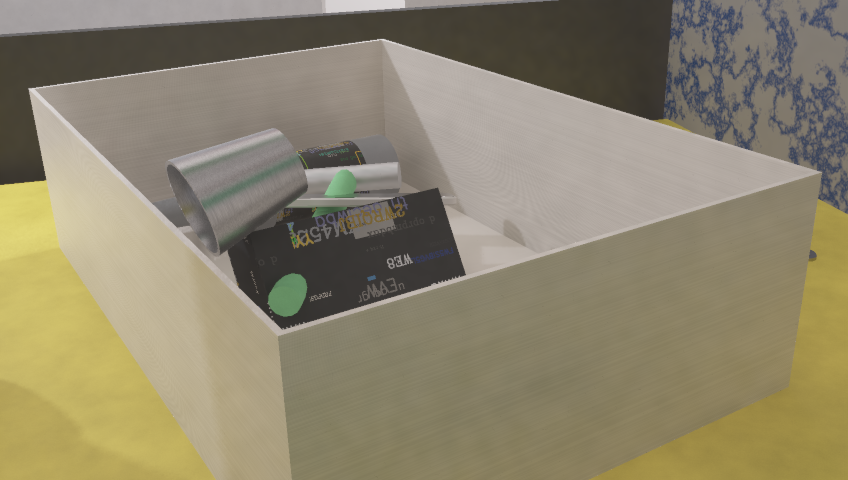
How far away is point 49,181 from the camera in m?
0.92

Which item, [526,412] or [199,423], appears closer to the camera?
[526,412]

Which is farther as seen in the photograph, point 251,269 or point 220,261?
point 220,261

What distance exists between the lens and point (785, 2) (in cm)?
106.2

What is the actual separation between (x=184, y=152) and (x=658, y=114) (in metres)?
0.74

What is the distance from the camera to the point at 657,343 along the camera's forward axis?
0.59m

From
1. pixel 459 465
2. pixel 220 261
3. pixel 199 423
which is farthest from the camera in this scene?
pixel 220 261

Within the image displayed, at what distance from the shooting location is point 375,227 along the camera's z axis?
2.405 ft

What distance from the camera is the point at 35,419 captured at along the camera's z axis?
2.209ft

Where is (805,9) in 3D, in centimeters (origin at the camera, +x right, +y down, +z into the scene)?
(42.7, -25.8, 102.9)

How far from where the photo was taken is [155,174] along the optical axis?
99.3cm

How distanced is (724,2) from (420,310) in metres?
0.88

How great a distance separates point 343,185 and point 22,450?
0.38 m

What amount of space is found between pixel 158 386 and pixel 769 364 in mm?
452

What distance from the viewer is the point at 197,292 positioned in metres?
0.54

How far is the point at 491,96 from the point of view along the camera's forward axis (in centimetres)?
92.4

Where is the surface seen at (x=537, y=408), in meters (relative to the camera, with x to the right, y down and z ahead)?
(0.067, 0.100, 0.546)
